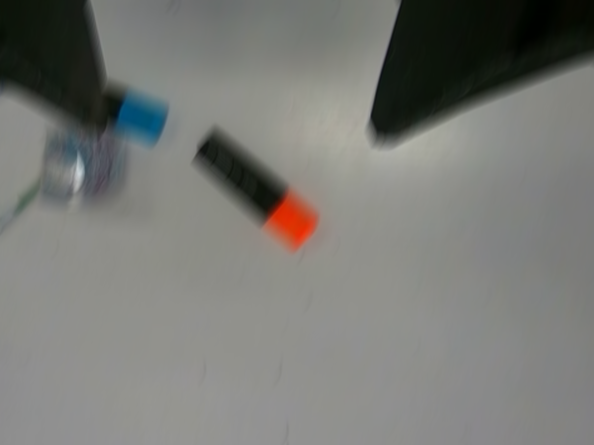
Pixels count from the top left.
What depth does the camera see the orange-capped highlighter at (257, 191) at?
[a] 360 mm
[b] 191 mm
[a] 360 mm
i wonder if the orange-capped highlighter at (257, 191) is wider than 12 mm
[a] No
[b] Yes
[b] Yes
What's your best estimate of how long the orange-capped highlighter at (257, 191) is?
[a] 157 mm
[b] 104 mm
[b] 104 mm
